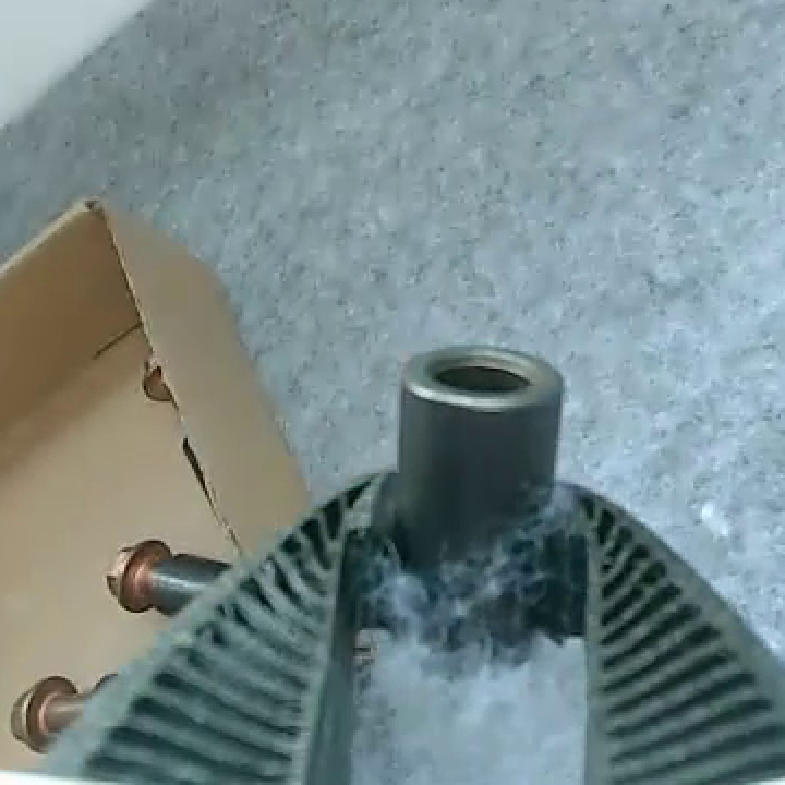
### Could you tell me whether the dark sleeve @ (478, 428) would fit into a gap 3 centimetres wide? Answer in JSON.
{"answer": true}

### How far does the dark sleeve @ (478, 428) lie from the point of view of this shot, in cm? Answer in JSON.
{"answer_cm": 10.7}

